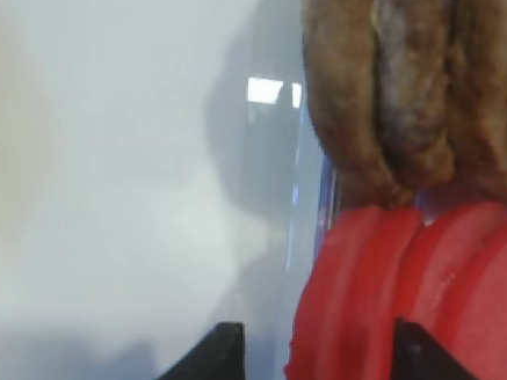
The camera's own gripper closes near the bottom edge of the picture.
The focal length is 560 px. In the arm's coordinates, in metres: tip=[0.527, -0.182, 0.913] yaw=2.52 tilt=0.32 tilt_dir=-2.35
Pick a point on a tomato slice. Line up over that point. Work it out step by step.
Tomato slice: pixel (341, 349)
Where the gripper would land: (317, 355)
Error right in the image ≈ 0.006 m
Error up in the image ≈ 0.000 m
Image right, in the arm's axes = (cos(yaw), sin(yaw)) = (cos(2.52), sin(2.52)) = (-0.813, 0.582)
Image up, in the arm's axes = (-sin(yaw), cos(yaw)) = (-0.582, -0.813)
Move = error right × image right + error up × image up = 0.006 × (-0.813, 0.582) + 0.000 × (-0.582, -0.813) = (-0.005, 0.003) m
Target = tip + move = (0.527, -0.182) + (-0.005, 0.003) = (0.522, -0.179) m
Length of the move = √((-0.005)² + 0.003²) = 0.006 m
Lined up before moving (within 0.02 m)? 0.006 < 0.02, so yes
